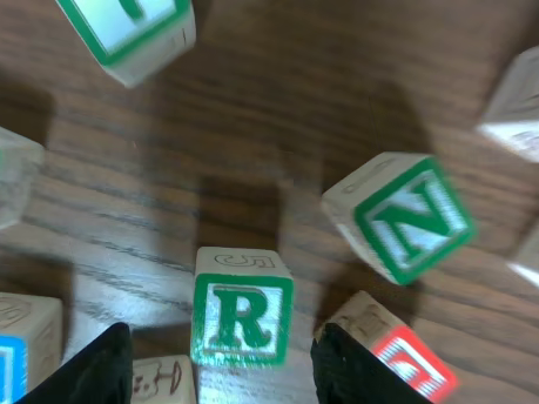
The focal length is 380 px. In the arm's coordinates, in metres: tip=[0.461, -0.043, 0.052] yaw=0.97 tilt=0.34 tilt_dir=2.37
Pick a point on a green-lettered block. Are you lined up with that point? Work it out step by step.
Green-lettered block: at (243, 277)
Going straight down, the gripper lands at: (214, 315)
Gap right in the image: about 0.009 m
Gap up in the image: about 0.012 m
Image right, in the arm's axes = (cos(yaw), sin(yaw)) = (cos(0.97), sin(0.97)) = (0.565, 0.825)
Image up, in the arm's axes = (-sin(yaw), cos(yaw)) = (-0.825, 0.565)
Move = gap right * image right + gap up * image up = 0.009 * (0.565, 0.825) + 0.012 * (-0.825, 0.565) = (-0.005, 0.014) m
New position = tip + move = (0.461, -0.043) + (-0.005, 0.014) = (0.456, -0.029) m
Distance to move = sqrt((-0.005)^2 + 0.014^2) = 0.015 m
Lined up (within 0.02 m)? 0.015 < 0.02, so yes
